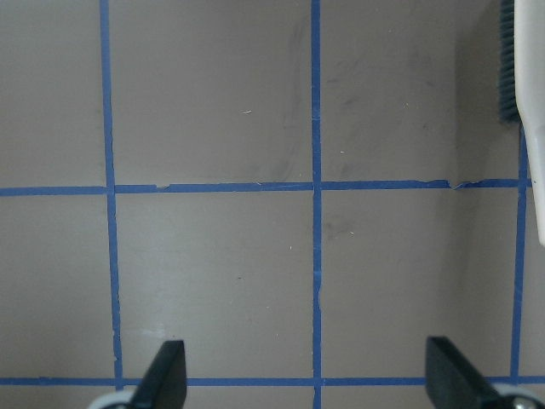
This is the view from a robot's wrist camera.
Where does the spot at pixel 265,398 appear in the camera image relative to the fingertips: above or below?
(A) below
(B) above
(A) below
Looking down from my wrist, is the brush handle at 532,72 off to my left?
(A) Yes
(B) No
(B) No
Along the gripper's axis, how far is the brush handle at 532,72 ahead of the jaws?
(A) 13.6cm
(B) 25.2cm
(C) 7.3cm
(B) 25.2cm
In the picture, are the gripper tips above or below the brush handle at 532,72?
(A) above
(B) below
(B) below
